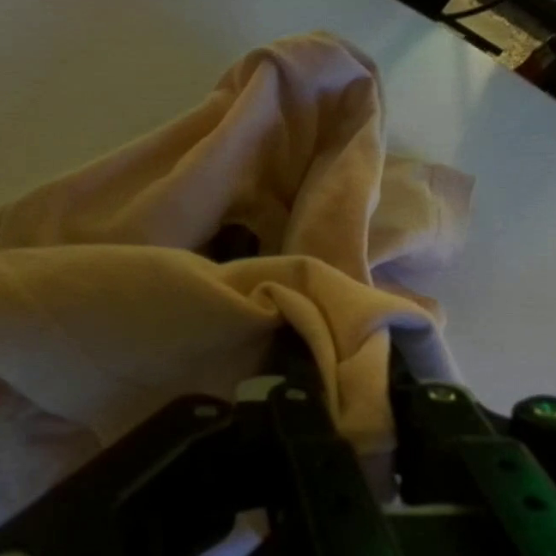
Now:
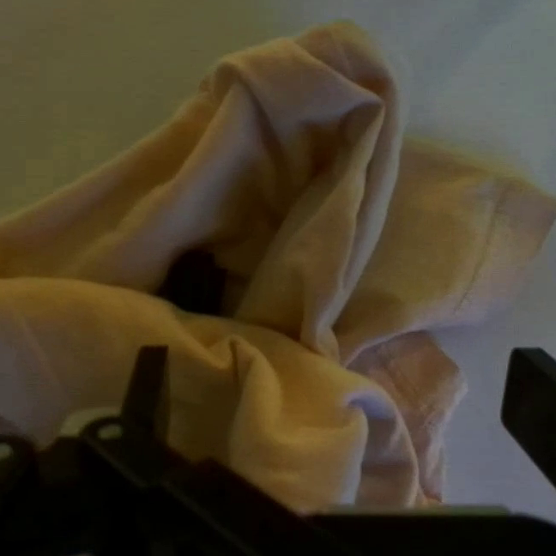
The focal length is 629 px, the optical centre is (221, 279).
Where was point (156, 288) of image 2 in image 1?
[202, 236]
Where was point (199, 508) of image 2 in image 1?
on the gripper
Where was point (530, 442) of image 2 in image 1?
on the gripper
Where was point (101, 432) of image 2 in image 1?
on the gripper
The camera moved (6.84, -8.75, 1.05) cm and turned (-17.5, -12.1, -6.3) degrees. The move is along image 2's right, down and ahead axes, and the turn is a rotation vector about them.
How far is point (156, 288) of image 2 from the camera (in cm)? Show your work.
Match in image 1: (202, 236)
Lens distortion: small
With the camera's turn undone = (202, 236) rotated by (17.5, 12.1, 6.3) degrees = (357, 35)
Parallax in y = 35 − 288 = -253 px
Pixels from centre = 35 − 279 = -244 px
Depth = (focal length × move down − pixels from centre × move ahead) / parallax = (629 × (-8.75) − (-244) × 1.05) / (-253) = (-5503.75 − (-256.2)) / (-253) = -5247.55 / (-253) = 20.7 cm
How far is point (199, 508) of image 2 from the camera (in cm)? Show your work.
Match in image 1: it moves with the camera, so can't triangulate
Depth by eye ≈ 8.7 cm
